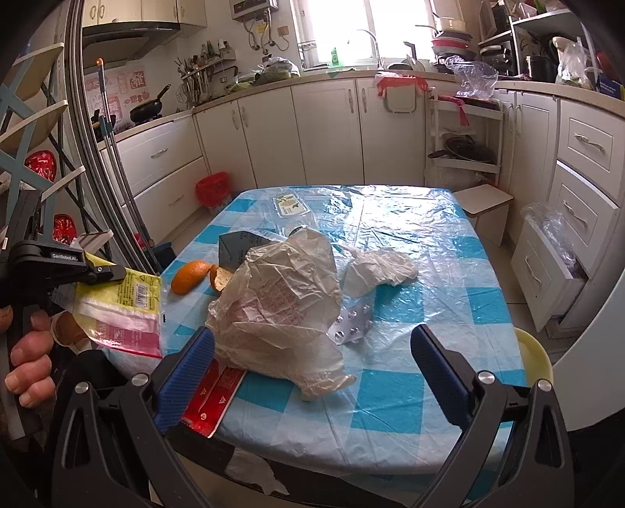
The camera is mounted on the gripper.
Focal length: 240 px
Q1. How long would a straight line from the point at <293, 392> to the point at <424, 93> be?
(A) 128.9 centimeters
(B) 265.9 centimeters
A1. A

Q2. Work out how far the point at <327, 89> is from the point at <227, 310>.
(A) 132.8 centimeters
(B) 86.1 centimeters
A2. A

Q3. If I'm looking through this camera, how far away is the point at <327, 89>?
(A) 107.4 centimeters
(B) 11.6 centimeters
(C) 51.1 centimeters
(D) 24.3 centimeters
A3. A

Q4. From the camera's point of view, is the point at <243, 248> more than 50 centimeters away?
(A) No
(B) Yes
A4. A

